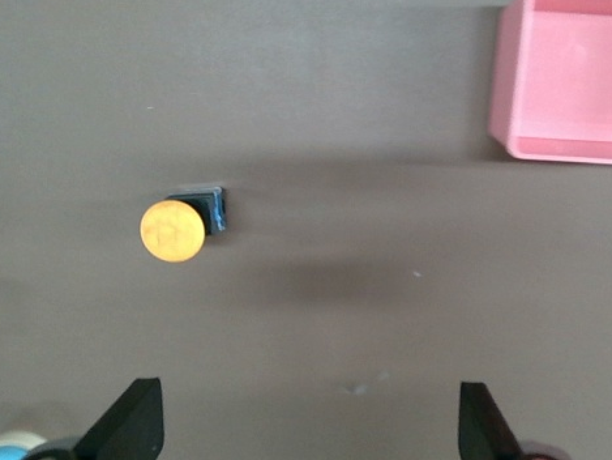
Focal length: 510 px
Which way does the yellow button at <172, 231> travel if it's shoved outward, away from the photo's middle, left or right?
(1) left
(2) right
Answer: (1) left
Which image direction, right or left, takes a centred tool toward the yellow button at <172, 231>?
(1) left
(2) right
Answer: (1) left
